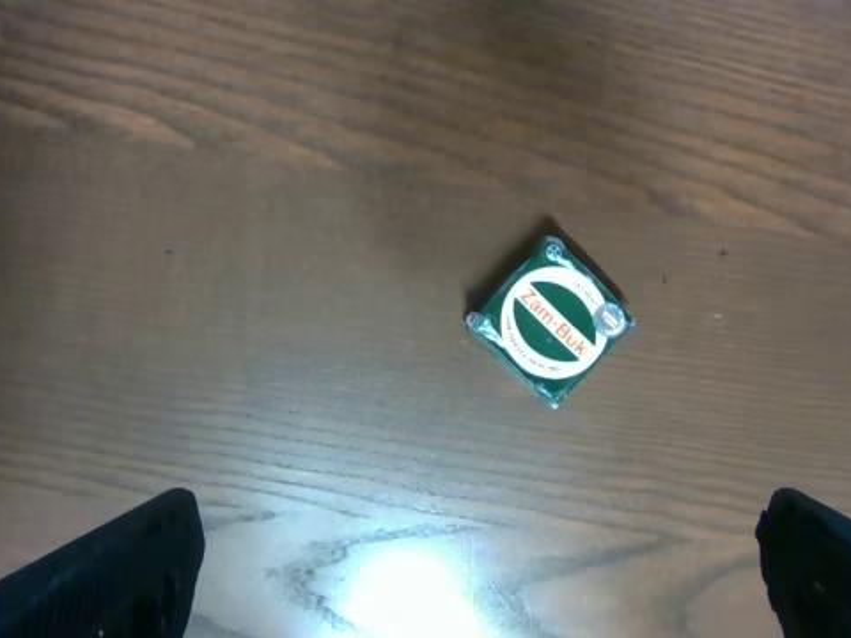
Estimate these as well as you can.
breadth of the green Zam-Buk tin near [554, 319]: 2.4 inches.
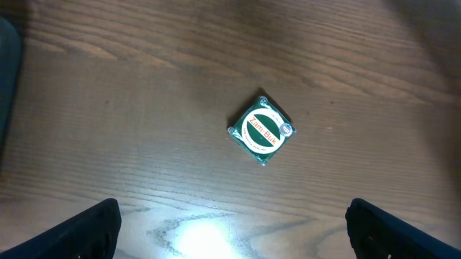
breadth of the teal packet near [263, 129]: 2.5 inches.
